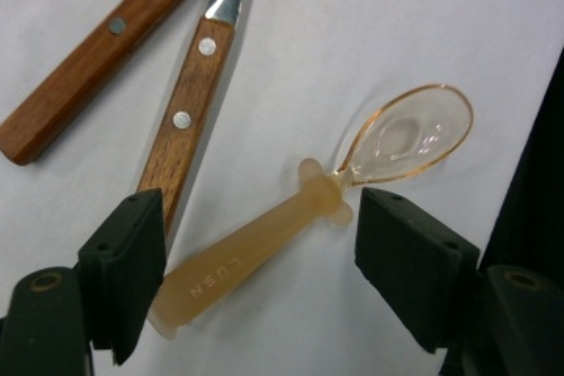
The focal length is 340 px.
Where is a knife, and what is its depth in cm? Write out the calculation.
Pixel: (185, 115)
Edges: (167, 104), (206, 117)
Apparent span = √((206 - 167)² + (117 - 104)²) = 41 px
Real span ≈ 1.4 cm
Depth = focal length · real span / apparent span = 340 · 1.4 / 41 = 11.6 cm
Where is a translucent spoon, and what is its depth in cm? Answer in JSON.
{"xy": [419, 127], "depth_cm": 12.9}
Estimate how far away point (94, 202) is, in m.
0.130
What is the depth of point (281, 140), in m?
0.129
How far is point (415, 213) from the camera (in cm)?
8.1
